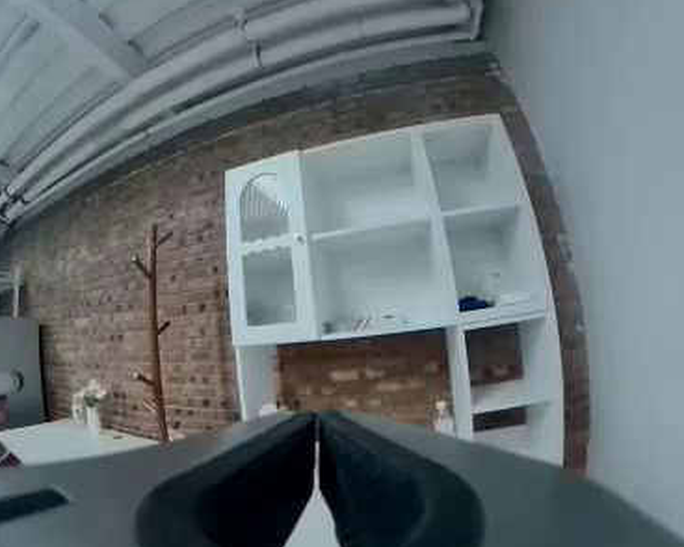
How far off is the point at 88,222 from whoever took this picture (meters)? 1.602 m.
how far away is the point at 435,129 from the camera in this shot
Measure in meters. 0.871 m.
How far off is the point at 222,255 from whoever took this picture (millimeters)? 1304 mm.
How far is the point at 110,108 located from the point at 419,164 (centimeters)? 162.4 cm.
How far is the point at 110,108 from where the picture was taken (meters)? 1.108 m.
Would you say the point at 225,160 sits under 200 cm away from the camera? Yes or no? Yes.
